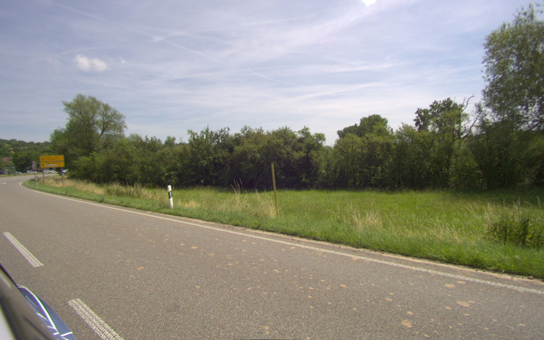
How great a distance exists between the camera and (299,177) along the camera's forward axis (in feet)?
87.6

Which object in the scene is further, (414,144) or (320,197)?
(414,144)

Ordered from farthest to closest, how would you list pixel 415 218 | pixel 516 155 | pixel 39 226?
1. pixel 516 155
2. pixel 415 218
3. pixel 39 226

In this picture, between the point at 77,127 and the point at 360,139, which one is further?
the point at 77,127

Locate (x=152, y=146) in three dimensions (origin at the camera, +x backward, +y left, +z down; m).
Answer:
(-39.99, 16.39, -3.05)

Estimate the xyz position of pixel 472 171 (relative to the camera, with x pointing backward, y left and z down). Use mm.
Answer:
(-20036, -14532, 147)

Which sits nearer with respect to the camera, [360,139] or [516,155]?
[516,155]

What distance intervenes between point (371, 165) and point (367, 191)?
7.97ft

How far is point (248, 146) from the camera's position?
26.2 m

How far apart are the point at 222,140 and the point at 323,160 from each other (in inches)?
478

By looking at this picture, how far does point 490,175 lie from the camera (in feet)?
65.7

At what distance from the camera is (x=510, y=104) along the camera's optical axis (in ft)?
67.2

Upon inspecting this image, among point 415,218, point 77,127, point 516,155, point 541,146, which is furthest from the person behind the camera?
point 77,127

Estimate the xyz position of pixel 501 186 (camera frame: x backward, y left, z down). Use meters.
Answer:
(-20.75, -17.16, 1.25)

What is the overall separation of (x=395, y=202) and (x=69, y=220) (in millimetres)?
15561

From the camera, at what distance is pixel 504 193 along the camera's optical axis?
53.6 ft

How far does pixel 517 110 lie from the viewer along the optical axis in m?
16.3

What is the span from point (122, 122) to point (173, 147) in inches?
1075

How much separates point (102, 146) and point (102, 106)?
7.16 m

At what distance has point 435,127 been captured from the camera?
2167cm

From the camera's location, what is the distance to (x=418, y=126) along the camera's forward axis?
2301 cm

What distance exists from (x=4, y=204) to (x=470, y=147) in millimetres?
28424

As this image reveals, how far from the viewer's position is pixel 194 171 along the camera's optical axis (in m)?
31.7
